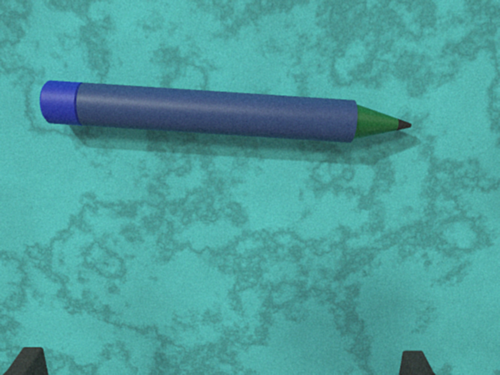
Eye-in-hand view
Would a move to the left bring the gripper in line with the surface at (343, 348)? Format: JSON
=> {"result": false}
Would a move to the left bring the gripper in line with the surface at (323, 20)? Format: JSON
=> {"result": false}
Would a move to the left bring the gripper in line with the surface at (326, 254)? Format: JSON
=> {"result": false}
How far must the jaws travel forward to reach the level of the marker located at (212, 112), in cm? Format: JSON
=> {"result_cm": 6.5}
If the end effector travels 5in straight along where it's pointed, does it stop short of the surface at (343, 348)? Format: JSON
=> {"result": false}
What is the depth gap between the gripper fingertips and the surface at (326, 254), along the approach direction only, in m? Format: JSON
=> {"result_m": 0.082}
